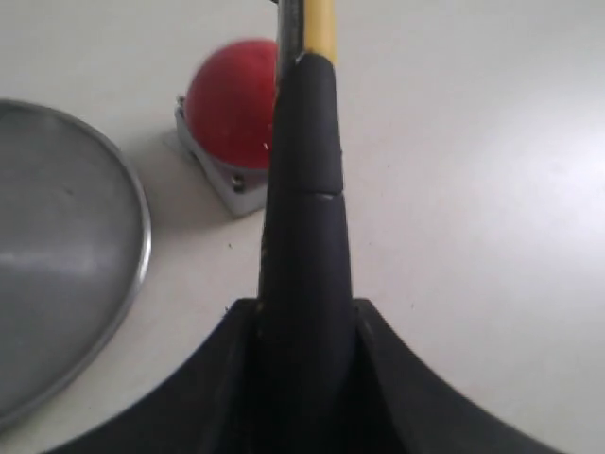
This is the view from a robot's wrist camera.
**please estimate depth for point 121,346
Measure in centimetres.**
Around 24.6 cm.

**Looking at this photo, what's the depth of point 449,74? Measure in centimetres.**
Around 39.4 cm.

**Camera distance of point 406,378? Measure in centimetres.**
Around 7.9 cm.

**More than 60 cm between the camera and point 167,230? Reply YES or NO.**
NO.

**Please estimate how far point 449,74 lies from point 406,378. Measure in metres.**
Around 0.361 m.

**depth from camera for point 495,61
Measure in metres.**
Around 0.410 m.

